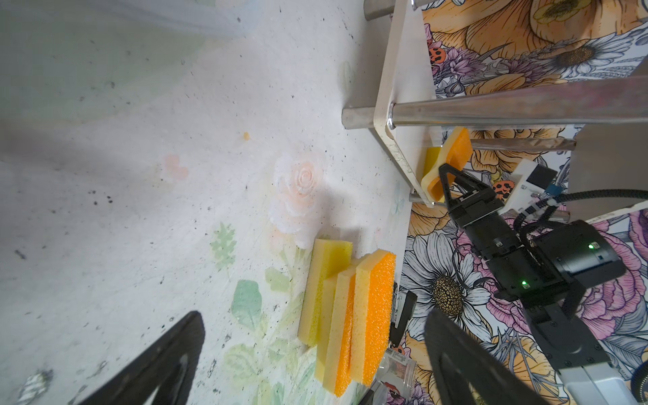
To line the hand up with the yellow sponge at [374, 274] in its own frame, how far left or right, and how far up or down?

Right 5.6 cm, then down 7.7 cm.

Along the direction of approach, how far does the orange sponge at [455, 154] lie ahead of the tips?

32.6 cm.

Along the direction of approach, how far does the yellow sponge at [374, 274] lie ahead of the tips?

10.4 cm.

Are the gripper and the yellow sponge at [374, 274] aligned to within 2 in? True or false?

False.

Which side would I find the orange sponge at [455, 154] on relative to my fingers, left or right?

Right.

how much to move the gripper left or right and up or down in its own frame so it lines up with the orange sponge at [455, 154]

Right 24.4 cm, then down 3.0 cm.

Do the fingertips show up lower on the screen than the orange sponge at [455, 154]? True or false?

True.

